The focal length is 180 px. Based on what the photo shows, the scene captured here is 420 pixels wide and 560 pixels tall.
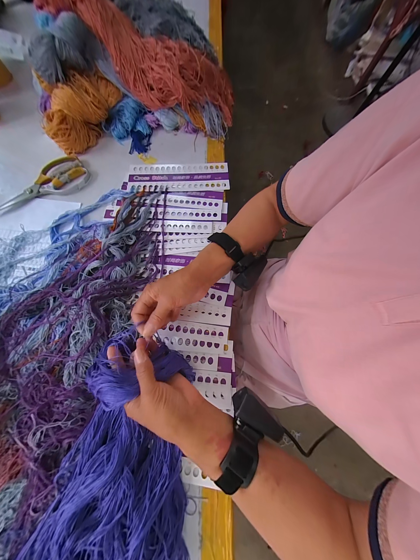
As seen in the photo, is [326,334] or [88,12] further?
[88,12]

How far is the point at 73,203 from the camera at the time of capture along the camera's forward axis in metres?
0.411

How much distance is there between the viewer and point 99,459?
0.249 metres

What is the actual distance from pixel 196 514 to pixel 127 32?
89.9 centimetres

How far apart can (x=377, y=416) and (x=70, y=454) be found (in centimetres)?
37.0

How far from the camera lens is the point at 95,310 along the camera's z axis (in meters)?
0.309

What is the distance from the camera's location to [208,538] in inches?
10.36

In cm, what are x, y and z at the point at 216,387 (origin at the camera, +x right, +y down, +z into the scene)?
(1.2, 18.5, 30.9)

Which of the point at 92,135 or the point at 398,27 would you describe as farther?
the point at 398,27

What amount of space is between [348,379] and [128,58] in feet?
2.259

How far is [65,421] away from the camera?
259 millimetres

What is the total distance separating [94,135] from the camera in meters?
0.464

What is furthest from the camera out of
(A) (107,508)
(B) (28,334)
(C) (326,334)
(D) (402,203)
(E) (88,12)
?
(E) (88,12)

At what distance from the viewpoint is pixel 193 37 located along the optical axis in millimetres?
446

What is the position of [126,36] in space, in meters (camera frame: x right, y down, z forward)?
(-0.178, -0.517, 0.379)

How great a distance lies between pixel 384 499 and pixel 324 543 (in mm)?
72

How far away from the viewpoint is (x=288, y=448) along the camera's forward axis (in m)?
0.818

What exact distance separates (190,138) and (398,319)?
576mm

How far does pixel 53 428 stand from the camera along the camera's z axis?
0.827 ft

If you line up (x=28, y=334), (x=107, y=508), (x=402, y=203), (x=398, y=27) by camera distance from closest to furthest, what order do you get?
(x=402, y=203) < (x=107, y=508) < (x=28, y=334) < (x=398, y=27)

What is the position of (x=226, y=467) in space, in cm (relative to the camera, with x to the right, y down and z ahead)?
(1.8, 21.0, 20.1)

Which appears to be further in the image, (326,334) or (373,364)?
(326,334)

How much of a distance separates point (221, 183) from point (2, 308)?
511 millimetres
